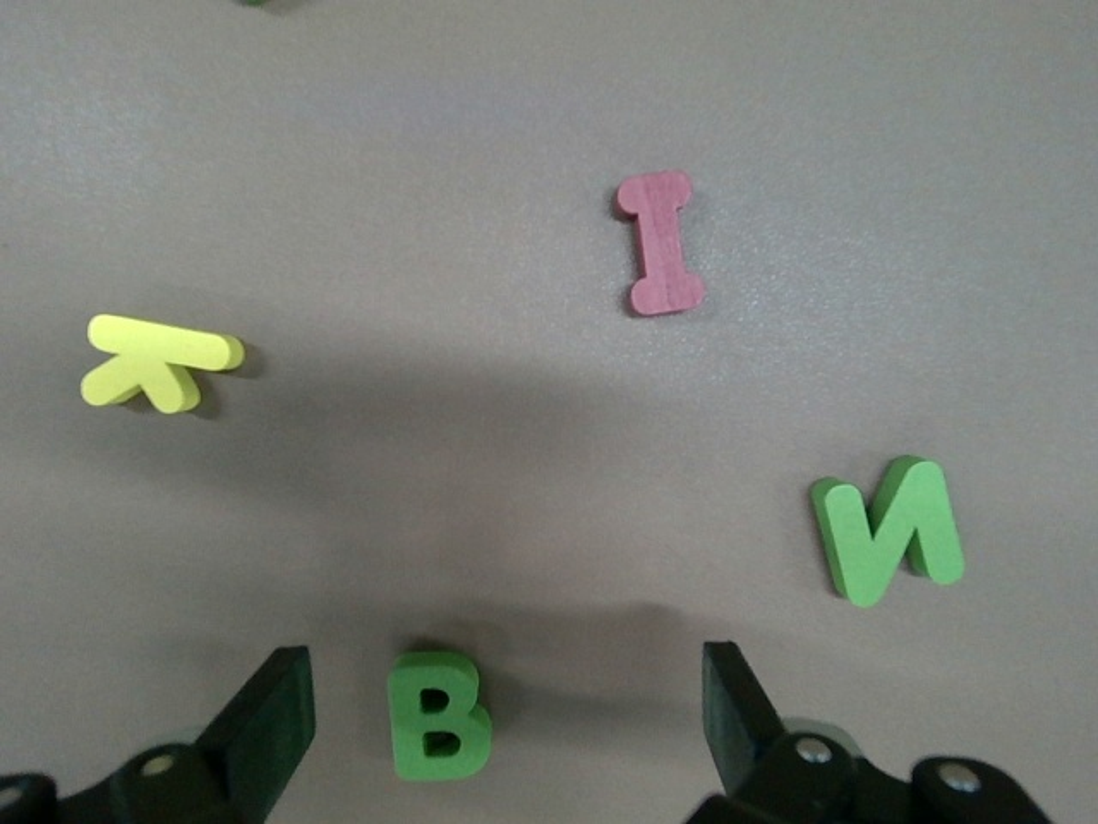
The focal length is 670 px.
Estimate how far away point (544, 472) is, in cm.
16.6
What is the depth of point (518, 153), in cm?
15.8
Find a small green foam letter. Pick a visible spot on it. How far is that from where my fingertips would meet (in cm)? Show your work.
Where the fingertips would meet: at (508, 656), depth ≈ 16.4 cm
Small green foam letter: at (910, 522), depth ≈ 15.9 cm
Forward = object depth − fingertip depth = 15.9 − 16.4 = -0.5 cm
Right of the fingertips ≈ 9.7 cm
Down from the fingertips ≈ -3.4 cm
Total distance = √(forward² + right² + down²) = √((-0.5)² + 9.7² + (-3.4)²) = 10.3 cm
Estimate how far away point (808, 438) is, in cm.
16.5
